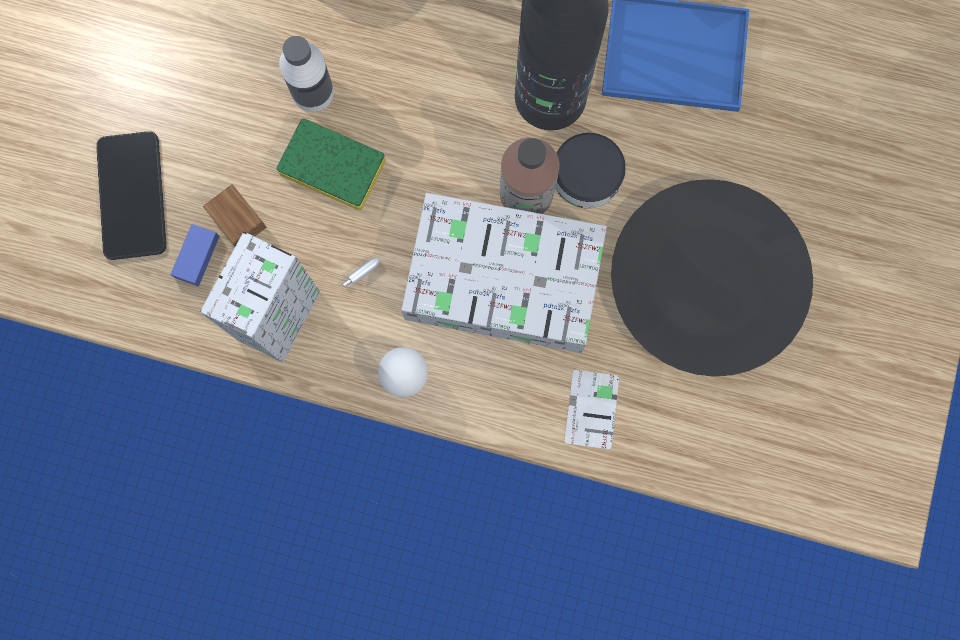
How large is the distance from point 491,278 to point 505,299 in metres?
0.03

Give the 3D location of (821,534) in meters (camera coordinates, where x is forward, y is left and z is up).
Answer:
(1.237, -0.386, -0.242)

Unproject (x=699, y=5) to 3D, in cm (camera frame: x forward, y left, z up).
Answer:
(134.1, -26.9, 38.5)

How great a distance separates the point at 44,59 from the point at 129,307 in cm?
33.3

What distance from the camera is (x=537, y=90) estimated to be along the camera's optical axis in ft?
4.00

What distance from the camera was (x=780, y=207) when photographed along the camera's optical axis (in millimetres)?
1308

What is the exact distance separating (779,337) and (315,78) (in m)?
0.61

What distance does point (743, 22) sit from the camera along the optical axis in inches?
53.05

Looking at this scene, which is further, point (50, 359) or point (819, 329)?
point (50, 359)

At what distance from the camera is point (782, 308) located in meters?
1.27

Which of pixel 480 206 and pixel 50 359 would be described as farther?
pixel 50 359

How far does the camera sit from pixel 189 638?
183.5cm

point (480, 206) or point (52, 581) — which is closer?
point (480, 206)

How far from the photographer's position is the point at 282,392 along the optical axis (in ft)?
4.16

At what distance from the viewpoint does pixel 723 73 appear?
1.33 metres

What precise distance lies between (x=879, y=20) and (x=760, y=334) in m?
0.43

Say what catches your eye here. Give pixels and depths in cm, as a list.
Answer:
- box (504, 272): 123.3 cm
- tray (676, 53): 134.0 cm

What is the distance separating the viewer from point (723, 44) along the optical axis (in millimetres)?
1342
